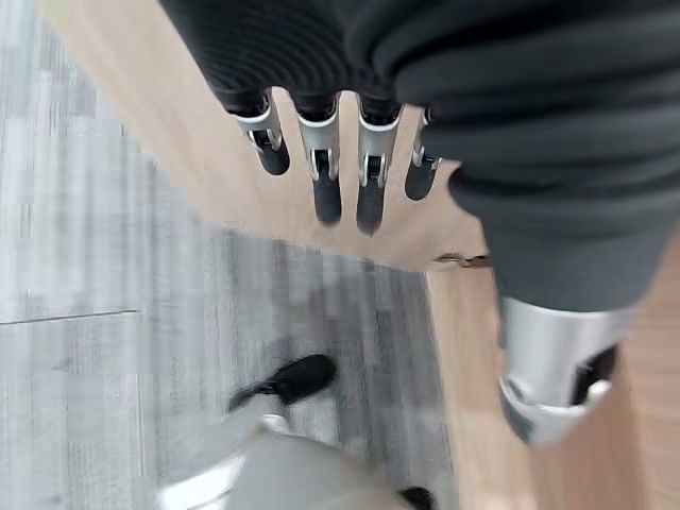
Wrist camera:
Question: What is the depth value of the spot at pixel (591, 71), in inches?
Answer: approx. 1.6 inches

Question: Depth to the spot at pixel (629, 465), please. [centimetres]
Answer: approx. 57.7 centimetres

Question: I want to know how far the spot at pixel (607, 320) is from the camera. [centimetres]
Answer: approx. 6.6 centimetres

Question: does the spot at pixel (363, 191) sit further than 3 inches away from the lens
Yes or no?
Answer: yes

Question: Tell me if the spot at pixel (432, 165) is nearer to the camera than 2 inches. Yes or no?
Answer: no

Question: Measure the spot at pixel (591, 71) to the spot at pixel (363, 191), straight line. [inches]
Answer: approx. 5.6 inches

